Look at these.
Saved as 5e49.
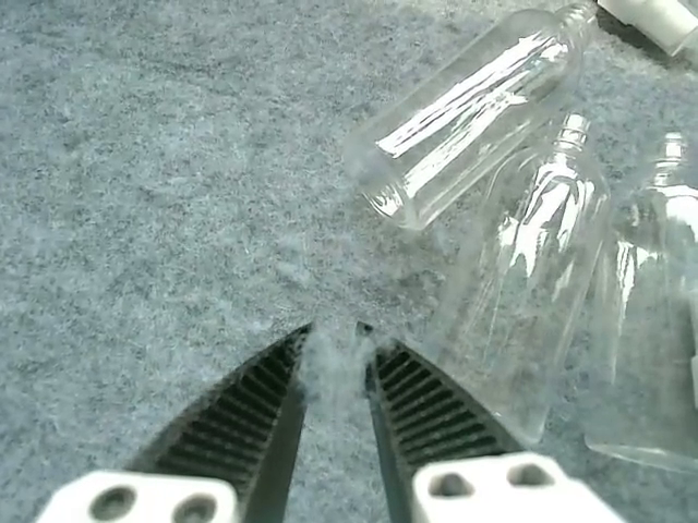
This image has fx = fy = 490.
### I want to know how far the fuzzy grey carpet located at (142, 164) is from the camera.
206 mm.

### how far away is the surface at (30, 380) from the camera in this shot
177 mm, roughly.

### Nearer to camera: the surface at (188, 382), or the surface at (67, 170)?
Should be the surface at (188, 382).

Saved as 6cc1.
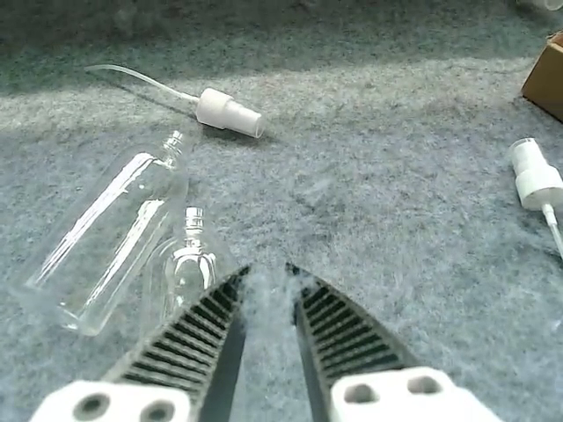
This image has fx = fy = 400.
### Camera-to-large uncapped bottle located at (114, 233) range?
The depth is 181 mm.

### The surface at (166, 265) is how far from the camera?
Roughly 203 mm from the viewpoint.

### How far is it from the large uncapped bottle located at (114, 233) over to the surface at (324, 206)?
Looks like 113 mm.

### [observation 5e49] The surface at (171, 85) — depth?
219 mm from the camera.

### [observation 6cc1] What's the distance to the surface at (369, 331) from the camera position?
Roughly 95 mm from the viewpoint.

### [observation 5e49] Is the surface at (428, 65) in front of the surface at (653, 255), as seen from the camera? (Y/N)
N

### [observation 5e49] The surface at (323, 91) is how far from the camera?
Close to 217 mm.

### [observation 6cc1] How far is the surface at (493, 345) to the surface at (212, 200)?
Approximately 162 mm.

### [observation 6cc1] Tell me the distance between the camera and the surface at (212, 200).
About 231 mm from the camera.

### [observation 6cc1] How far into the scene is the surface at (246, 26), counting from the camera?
About 337 mm.

